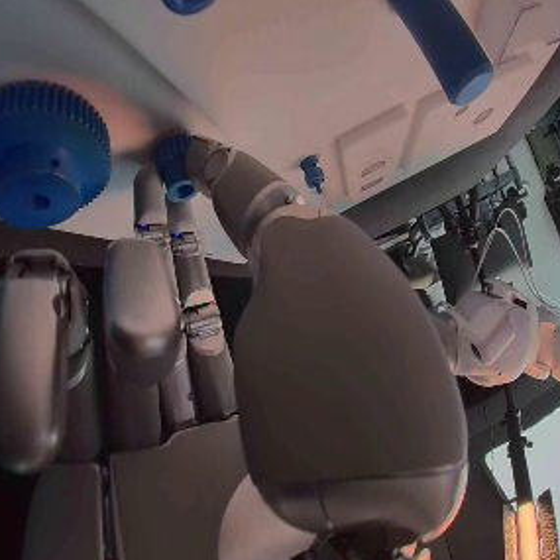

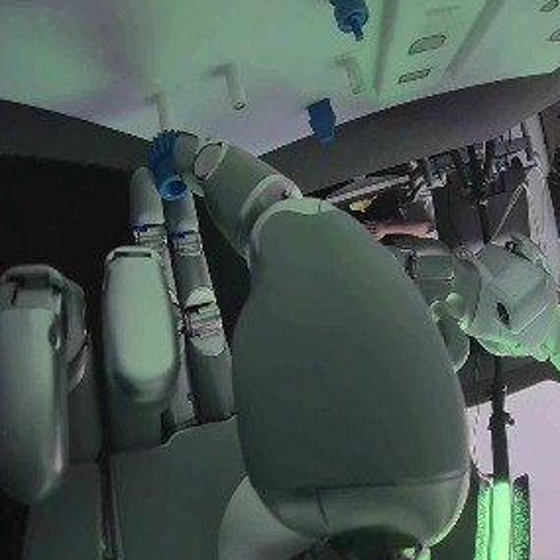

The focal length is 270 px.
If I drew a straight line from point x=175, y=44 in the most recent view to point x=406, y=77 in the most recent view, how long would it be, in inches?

6.2

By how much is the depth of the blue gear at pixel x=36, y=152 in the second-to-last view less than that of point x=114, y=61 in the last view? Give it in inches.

1.0

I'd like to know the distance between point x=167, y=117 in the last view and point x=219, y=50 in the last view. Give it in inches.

1.5

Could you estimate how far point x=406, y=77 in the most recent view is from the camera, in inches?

6.3

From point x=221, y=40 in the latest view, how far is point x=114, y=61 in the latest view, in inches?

1.9

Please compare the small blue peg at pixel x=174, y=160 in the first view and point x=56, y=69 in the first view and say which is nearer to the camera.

point x=56, y=69 in the first view

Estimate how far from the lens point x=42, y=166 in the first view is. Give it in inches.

2.4

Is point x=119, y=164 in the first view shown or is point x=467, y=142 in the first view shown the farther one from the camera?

point x=467, y=142 in the first view shown

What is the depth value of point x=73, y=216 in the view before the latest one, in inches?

4.7

